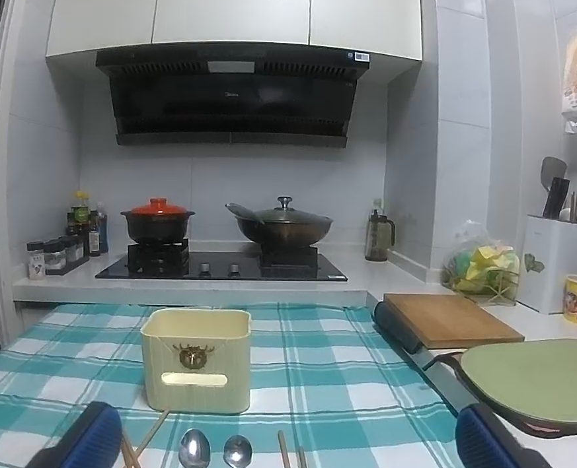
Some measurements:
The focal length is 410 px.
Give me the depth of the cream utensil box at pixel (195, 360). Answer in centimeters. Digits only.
53.8
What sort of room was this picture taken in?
A kitchen
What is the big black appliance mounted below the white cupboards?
A range hood
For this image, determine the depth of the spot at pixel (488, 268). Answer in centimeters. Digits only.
97.5
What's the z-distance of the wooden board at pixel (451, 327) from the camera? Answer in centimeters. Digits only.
73.7
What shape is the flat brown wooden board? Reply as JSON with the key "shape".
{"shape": "rectangular"}
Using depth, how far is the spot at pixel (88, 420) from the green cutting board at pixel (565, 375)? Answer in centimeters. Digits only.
68.3
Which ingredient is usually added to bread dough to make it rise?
Yeast
